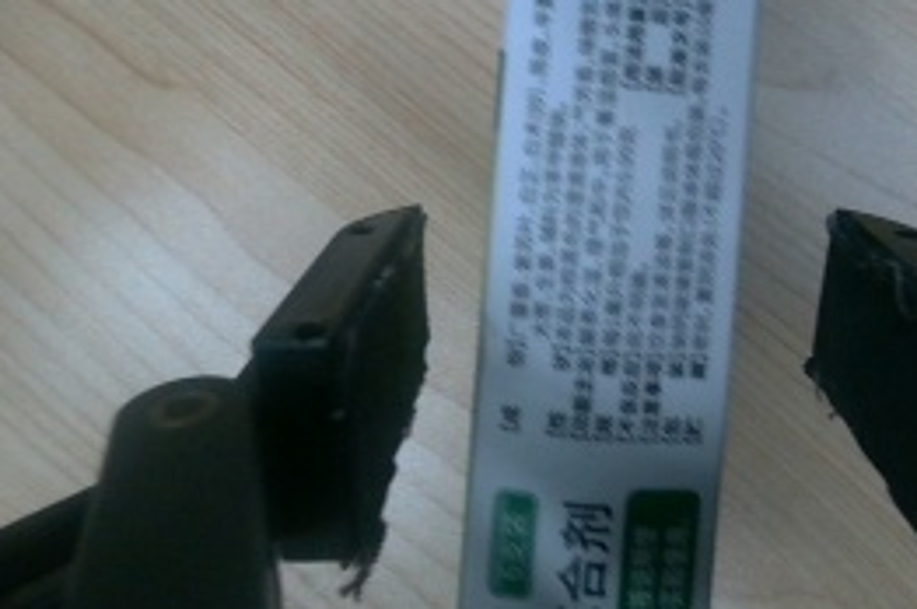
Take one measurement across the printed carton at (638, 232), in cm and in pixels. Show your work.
Physical size ≈ 2.7 cm
Edges: (493, 221), (741, 241)
Apparent size = √((741 - 493)² + (241 - 221)²) = 249 px
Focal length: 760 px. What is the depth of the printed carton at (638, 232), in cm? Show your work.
Distance from the camera = focal length · physical size / apparent size = 760 · 2.7 / 249 = 8.2 cm
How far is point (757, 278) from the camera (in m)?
0.174
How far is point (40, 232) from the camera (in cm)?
17.2
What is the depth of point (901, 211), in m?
0.175
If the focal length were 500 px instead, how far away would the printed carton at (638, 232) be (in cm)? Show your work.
Distance from the camera = focal length · physical size / apparent size = 500 · 2.7 / 249 = 5.4 cm
